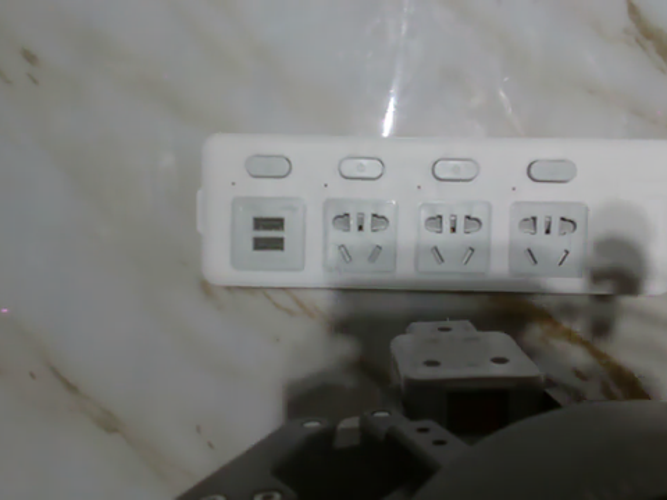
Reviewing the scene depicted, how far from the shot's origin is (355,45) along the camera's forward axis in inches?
12.08

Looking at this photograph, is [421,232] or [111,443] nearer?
[421,232]

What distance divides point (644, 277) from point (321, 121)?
0.166 m

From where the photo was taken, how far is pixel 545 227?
27.4 cm

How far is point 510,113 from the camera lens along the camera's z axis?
0.993 ft

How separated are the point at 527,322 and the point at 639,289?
55 mm

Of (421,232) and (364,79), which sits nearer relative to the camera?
(421,232)

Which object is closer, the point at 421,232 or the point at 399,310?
the point at 421,232

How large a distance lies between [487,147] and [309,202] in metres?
0.082

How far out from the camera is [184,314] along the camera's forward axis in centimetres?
32.0

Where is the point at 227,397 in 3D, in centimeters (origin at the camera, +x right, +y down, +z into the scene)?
(-5.4, 7.5, 32.1)

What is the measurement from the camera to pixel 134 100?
0.316 metres

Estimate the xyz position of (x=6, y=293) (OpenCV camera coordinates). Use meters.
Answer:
(-0.165, 0.022, 0.326)

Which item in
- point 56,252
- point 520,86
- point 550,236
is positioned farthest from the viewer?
point 56,252

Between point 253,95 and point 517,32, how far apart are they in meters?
0.131

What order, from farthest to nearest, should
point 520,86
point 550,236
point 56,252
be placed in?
point 56,252, point 520,86, point 550,236

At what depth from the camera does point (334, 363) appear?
31.6 centimetres

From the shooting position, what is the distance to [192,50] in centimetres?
31.3

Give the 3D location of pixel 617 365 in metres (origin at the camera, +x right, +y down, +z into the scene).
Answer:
(0.140, 0.057, 0.305)

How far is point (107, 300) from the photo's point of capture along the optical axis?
1.058 feet

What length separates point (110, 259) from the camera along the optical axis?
1.053ft

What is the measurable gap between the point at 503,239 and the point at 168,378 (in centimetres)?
18.0

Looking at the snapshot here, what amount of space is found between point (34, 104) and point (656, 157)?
295 millimetres
